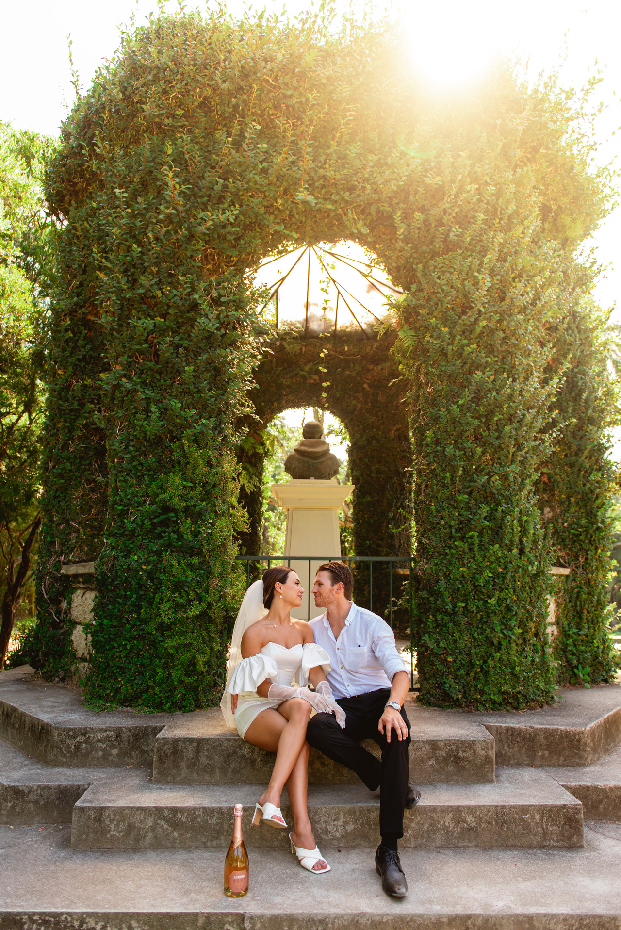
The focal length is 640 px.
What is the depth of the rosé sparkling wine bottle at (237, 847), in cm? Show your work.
Edges: (236, 804), (236, 897)
Actual size ≈ 38.1 cm
Apparent size = 897 - 804 = 93 px
Depth = focal length * actual size / apparent size = 640 * 38.1 / 93 = 262.2 cm
